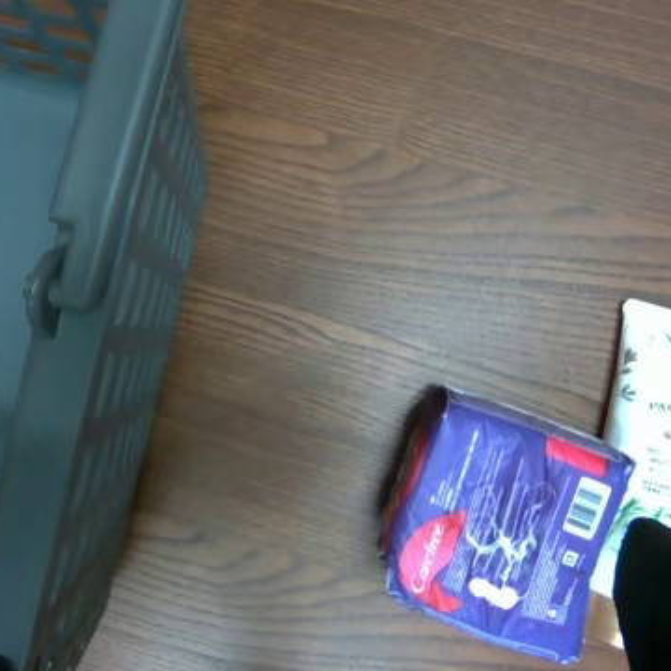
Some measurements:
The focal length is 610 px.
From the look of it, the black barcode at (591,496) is 13.7 inches from the camera.
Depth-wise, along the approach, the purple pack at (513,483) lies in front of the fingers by 8.0 inches.
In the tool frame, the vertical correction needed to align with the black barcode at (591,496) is 6.4 inches down.
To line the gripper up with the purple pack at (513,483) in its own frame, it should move 5.1 inches to the right and 6.1 inches down.
